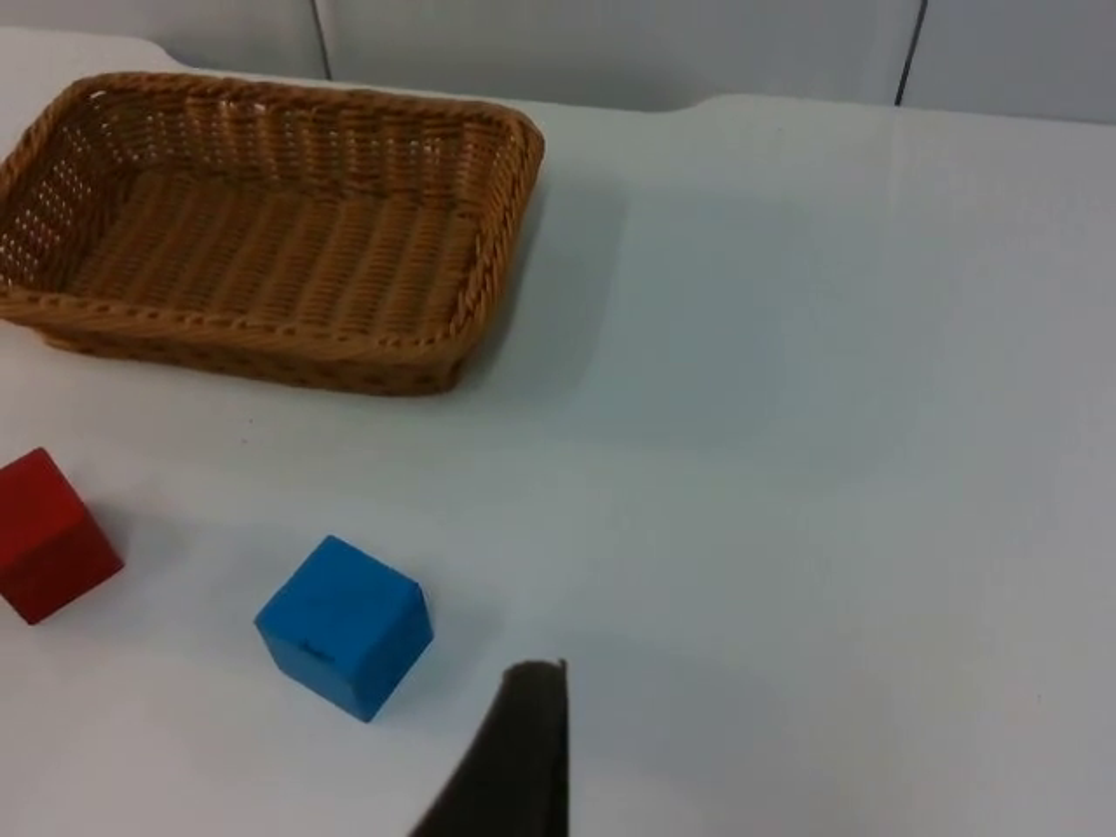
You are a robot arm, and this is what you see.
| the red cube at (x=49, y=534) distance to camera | 46 cm |
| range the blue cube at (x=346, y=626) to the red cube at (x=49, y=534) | 14 cm |
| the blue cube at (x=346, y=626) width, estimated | 7 cm |
